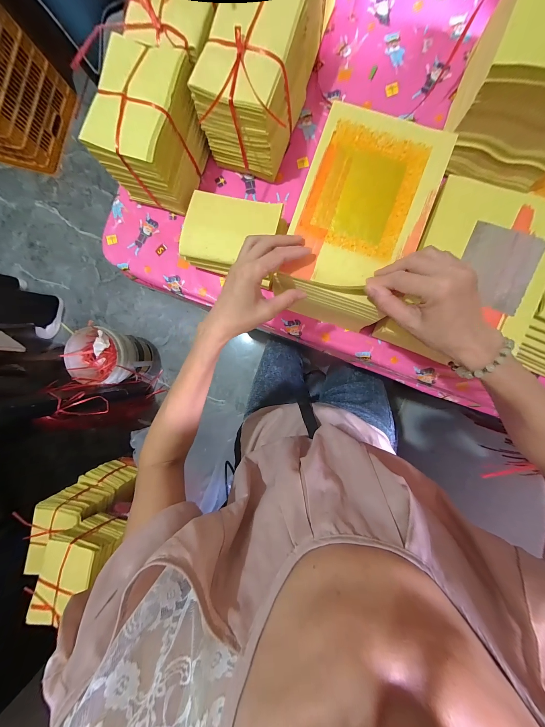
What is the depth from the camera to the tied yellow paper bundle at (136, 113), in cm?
41.1
